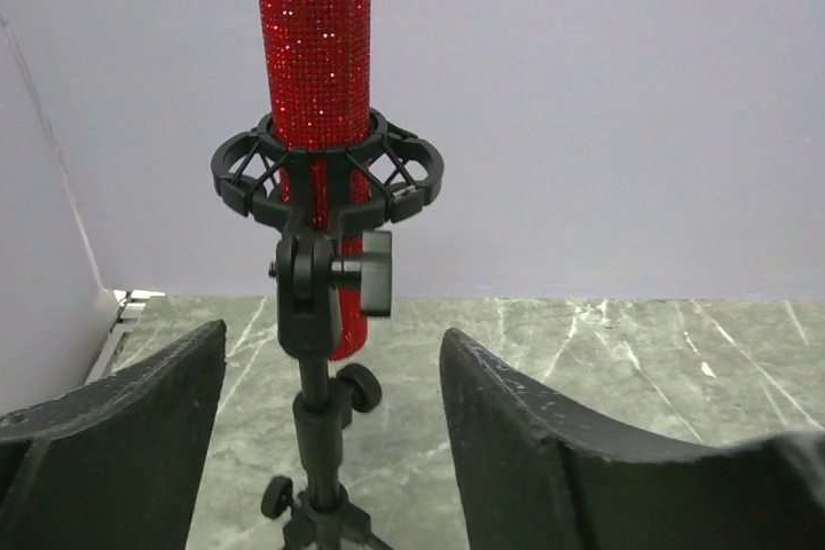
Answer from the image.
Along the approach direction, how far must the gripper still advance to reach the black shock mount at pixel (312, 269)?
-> 1.5 cm
